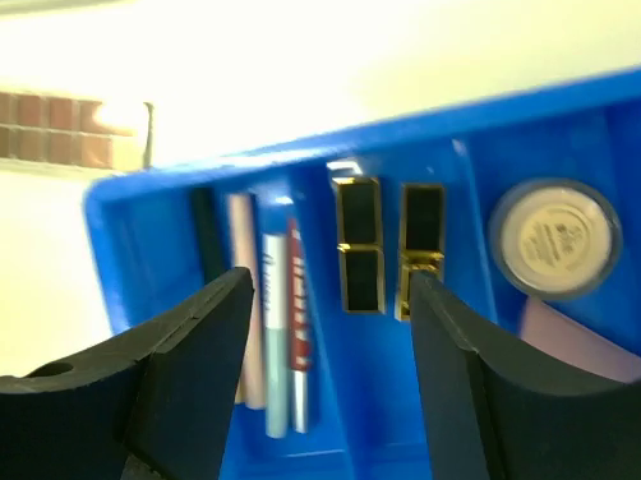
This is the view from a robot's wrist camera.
what depth is the compact at (554, 236) at Answer: Approx. 24.5 cm.
what depth is the sticks at (273, 308) at Answer: Approx. 29.6 cm.
what depth is the palette at (44, 128) at Answer: Approx. 31.3 cm.
what depth is the cases at (359, 247) at Answer: Approx. 27.2 cm.
